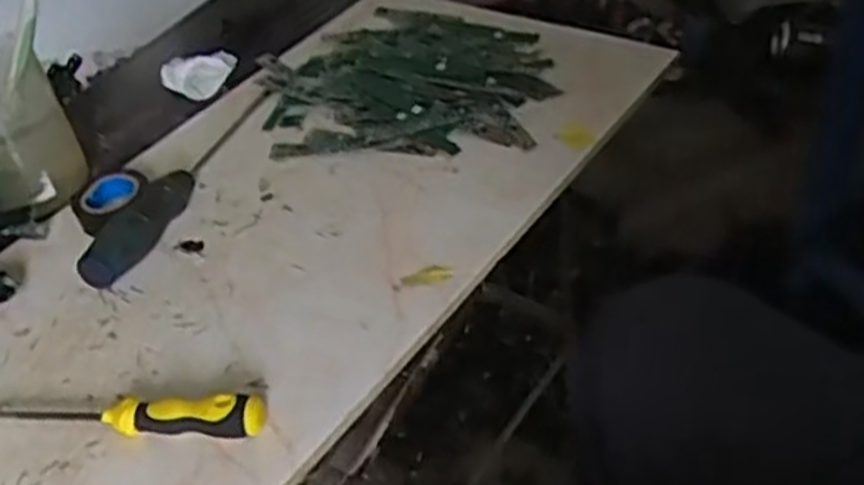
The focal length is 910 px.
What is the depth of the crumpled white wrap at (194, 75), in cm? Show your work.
Edge pixels: (160, 74), (238, 61)
True size across the line of sight ≈ 6.8 cm
Size in pixels = √((238 − 160)² + (74 − 61)²) = 79 px
Distance from the camera = focal length × true size / size in pixels = 910 × 6.8 / 79 = 78.3 cm
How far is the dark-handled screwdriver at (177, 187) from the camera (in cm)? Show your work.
Edge pixels: (82, 279), (269, 92)
True size across the line of sight ≈ 18.7 cm
Size in pixels = √((269 − 82)² + (279 − 92)²) = 264 px
Distance from the camera = focal length × true size / size in pixels = 910 × 18.7 / 264 = 64.5 cm
